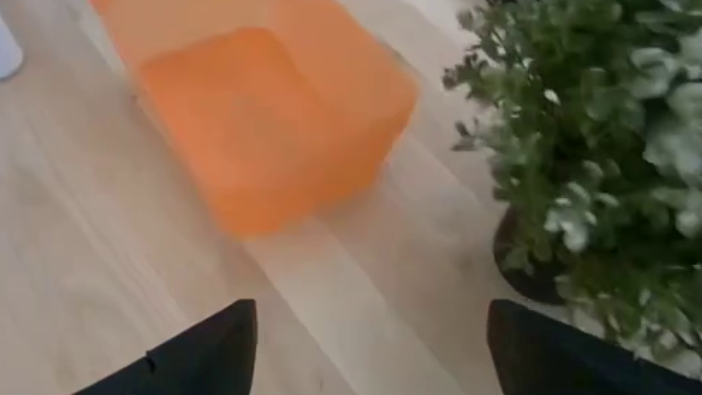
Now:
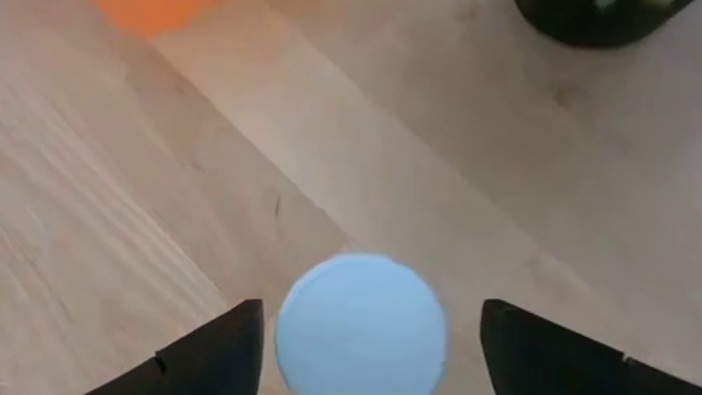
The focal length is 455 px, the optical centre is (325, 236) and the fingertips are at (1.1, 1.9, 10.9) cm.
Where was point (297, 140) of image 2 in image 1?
[340, 333]
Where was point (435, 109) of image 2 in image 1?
[436, 326]
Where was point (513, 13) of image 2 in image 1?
[494, 270]
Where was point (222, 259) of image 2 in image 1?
out of view
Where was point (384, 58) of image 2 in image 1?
[405, 284]
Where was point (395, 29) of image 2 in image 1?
[414, 265]
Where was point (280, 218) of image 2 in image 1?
[323, 392]
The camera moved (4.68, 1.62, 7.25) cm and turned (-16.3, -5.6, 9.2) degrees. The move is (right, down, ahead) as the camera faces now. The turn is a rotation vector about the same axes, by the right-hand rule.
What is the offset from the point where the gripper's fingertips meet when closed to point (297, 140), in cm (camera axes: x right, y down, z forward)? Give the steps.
Same point in image 1: (340, 333)
Lens distortion: small
With the camera's turn undone = (340, 333) rotated by (16.3, 5.6, -9.2) degrees = (389, 196)
Parallax in x = 389 - 297 = 92 px
Pixels from centre = 389 - 325 = 64 px
Depth = (focal length * move right - pixels from centre * move ahead) / parallax = (455 * 4.68 - 64 * 7.25) / 92 = (2129.4 - 464) / 92 = 1665.4 / 92 = 18.1 cm
Right of the camera = (x - centre x) * depth / focal length = (297 - 325) * 18.1 / 455 = -1.1 cm
Down from the camera = (y - centre y) * depth / focal length = (140 - 236) * 18.1 / 455 = -3.8 cm
From the fingertips = (right, down, depth) - fingertips = (-1.1, -3.8, 18.1) - (1.1, 1.9, 10.9) = (-2.2, -5.7, 7.2) cm
Would closing now pinch that exact spot? no
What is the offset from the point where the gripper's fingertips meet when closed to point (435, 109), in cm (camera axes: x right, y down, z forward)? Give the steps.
Same point in image 1: (436, 326)
Lens distortion: small
With the camera's turn undone = (436, 326) rotated by (16.3, 5.6, -9.2) degrees = (486, 174)
Parallax in y = 174 - 109 = 65 px
Pixels from centre = 174 - 236 = -62 px
Depth = (focal length * move down - pixels from centre * move ahead) / parallax = (455 * 1.62 - (-62) * 7.25) / 65 = (737.1 - (-449.5)) / 65 = 1186.6 / 65 = 18.3 cm
Right of the camera = (x - centre x) * depth / focal length = (435 - 325) * 18.3 / 455 = 4.4 cm
Down from the camera = (y - centre y) * depth / focal length = (109 - 236) * 18.3 / 455 = -5.1 cm
From the fingertips = (right, down, depth) - fingertips = (4.4, -5.1, 18.3) - (1.1, 1.9, 10.9) = (3.3, -7.0, 7.4) cm
Would closing now pinch that exact spot? no
